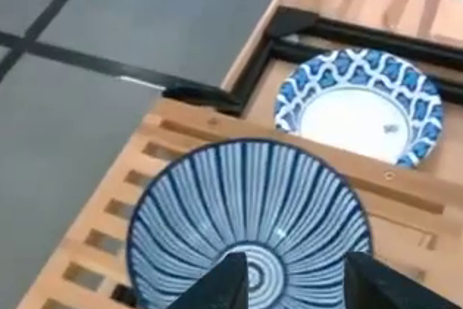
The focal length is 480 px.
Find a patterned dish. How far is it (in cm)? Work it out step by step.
Location: (357, 103)
Edge pixels: (287, 78), (441, 123)
Size in the image = sqrt((441 - 287)^2 + (123 - 78)^2) = 160 px
True size ≈ 18.2 cm
Depth = focal length * true size / size in the image = 480 * 18.2 / 160 = 54.6 cm
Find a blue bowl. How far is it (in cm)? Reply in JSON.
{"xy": [250, 196], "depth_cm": 26.9}
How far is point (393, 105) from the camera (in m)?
0.579
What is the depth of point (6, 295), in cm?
140.8
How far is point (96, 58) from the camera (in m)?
1.917
